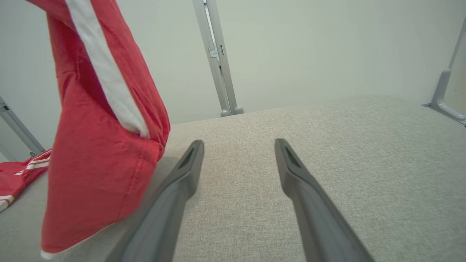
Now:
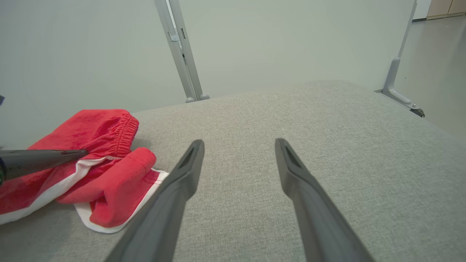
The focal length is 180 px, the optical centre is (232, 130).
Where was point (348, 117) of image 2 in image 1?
[404, 138]
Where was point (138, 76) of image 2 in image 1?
[178, 89]
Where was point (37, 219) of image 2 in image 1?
hidden
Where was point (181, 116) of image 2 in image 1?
[223, 130]
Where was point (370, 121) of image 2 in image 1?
[429, 143]
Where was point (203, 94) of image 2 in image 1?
[237, 107]
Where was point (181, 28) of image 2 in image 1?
[220, 45]
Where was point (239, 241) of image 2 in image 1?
out of view
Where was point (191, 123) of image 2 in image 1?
[234, 137]
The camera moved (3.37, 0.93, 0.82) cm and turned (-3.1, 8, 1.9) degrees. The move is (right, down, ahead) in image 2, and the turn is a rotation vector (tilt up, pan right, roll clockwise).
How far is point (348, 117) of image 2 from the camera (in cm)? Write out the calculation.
Match in image 1: (404, 138)
Lens distortion: too large to triangulate
Estimated depth ≈ 30.2 cm
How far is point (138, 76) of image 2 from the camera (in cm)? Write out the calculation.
Match in image 1: (178, 89)
Lens distortion: small
Without the rotation = (178, 89) rotated by (3.1, -8, -1.9) degrees = (147, 78)
Shift in x = 147 - 138 = 9 px, too small to triangulate
Estimated depth ≈ 68.5 cm
